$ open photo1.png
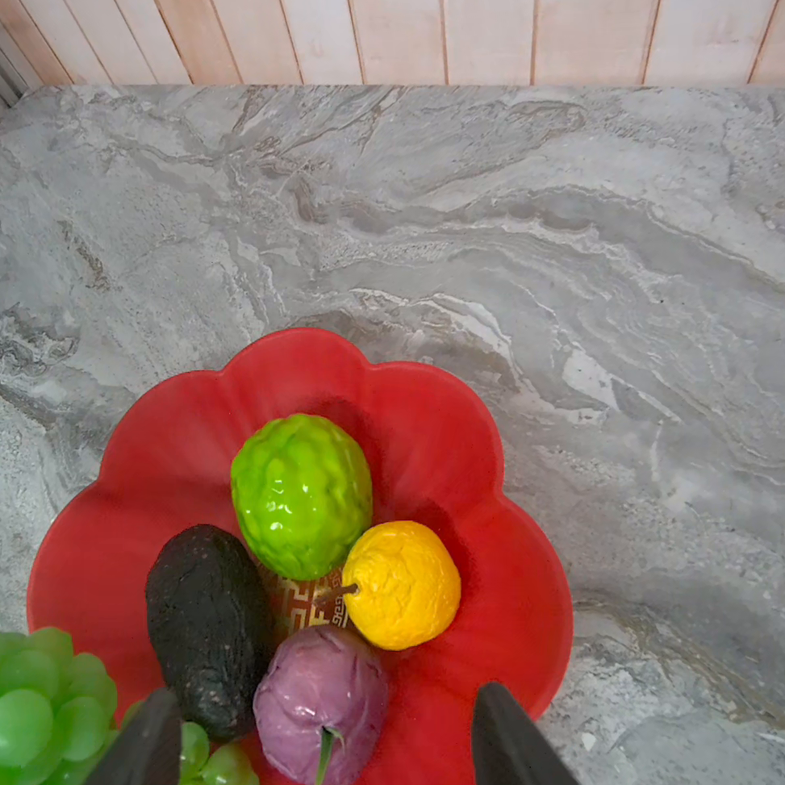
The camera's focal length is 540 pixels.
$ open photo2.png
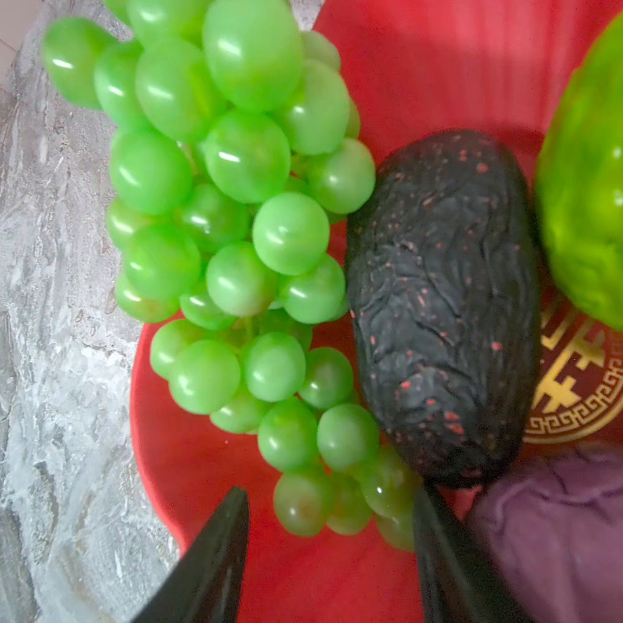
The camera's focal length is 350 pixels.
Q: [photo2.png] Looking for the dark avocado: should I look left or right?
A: right
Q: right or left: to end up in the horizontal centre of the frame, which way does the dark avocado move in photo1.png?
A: right
